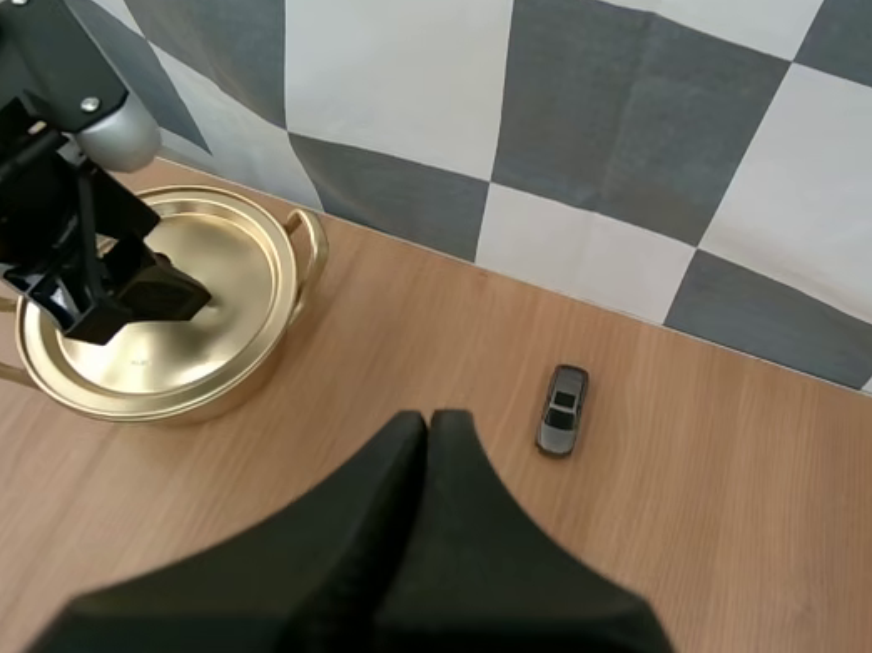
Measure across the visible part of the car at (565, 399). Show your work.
Actual size ≈ 6.3 cm
Opposite edges: (552, 454), (573, 367)
Apparent size = √((573 − 552)² + (454 − 367)²) = 89 px
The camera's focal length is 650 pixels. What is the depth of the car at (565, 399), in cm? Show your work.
Distance from the camera = focal length × actual size ÷ apparent size = 650 × 6.3 ÷ 89 = 46.0 cm
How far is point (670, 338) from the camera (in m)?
0.51
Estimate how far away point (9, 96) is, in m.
0.26
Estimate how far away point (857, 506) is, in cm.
44.5
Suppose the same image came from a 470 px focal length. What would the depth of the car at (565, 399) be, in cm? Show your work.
Distance from the camera = focal length × actual size ÷ apparent size = 470 × 6.3 ÷ 89 = 33.3 cm
